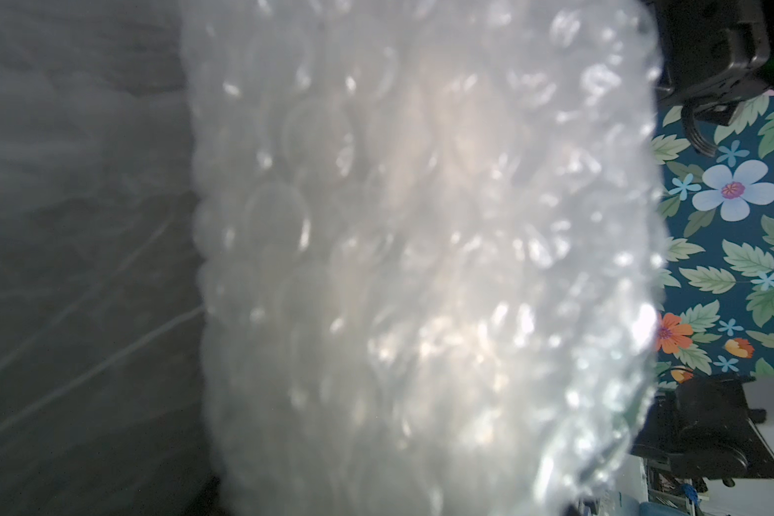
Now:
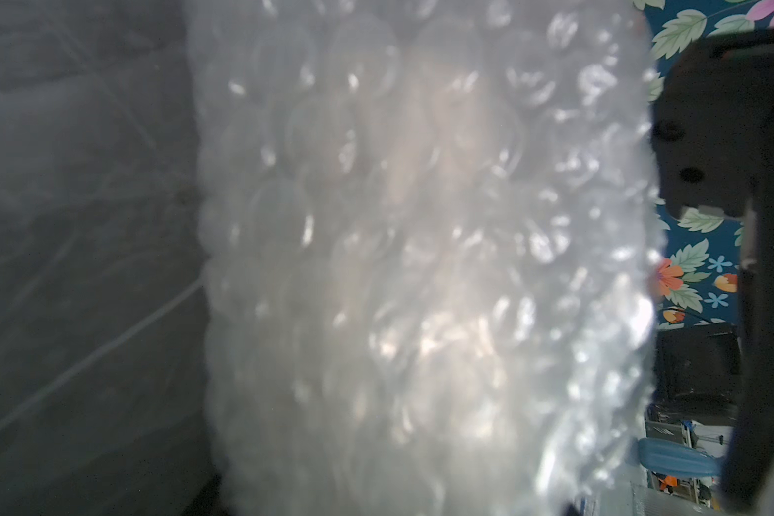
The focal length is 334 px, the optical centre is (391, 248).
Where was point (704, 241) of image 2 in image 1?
[715, 302]
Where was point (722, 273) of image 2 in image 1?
[732, 337]
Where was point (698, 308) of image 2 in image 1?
[707, 370]
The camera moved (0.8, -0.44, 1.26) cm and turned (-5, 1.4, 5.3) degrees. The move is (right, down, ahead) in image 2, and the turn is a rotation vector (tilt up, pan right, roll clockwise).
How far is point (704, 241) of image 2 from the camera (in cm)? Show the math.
Same point in image 1: (715, 302)
Lens distortion: small
With the camera's turn undone = (715, 302) rotated by (5, -1.4, -5.3) degrees = (700, 243)
Parallax in x = 700 - 704 = -4 px, too small to triangulate
Depth by eye ≈ 56.2 cm
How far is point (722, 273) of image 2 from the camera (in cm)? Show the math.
Same point in image 1: (732, 337)
Lens distortion: small
With the camera's turn undone = (732, 337) rotated by (5, -1.4, -5.3) degrees = (716, 275)
Parallax in x = 716 - 722 = -6 px, too small to triangulate
Depth by eye ≈ 56.5 cm
